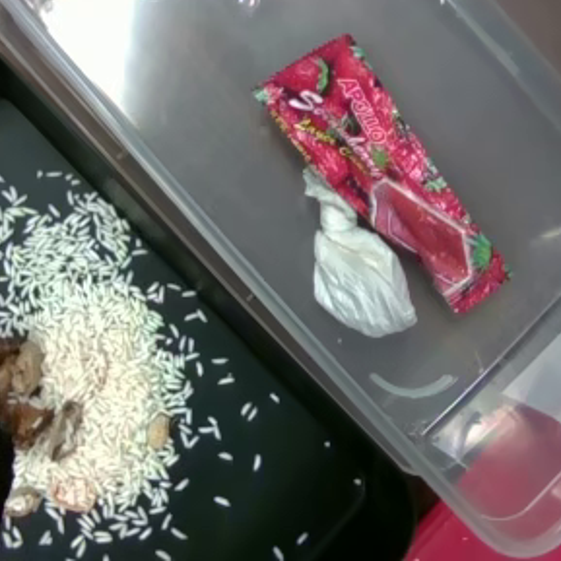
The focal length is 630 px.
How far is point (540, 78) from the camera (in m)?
0.316
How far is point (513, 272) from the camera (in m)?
0.304
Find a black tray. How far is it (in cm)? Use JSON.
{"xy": [356, 509], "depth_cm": 27.7}
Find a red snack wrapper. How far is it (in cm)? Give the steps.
Pixel: (325, 98)
Edges: (298, 61), (486, 296)
Apparent span = √((486 - 298)² + (296 - 61)²) = 301 px
Real span ≈ 13.4 cm
Distance = focal length · real span / apparent span = 630 · 13.4 / 301 = 28.0 cm
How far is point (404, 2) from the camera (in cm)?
31.3
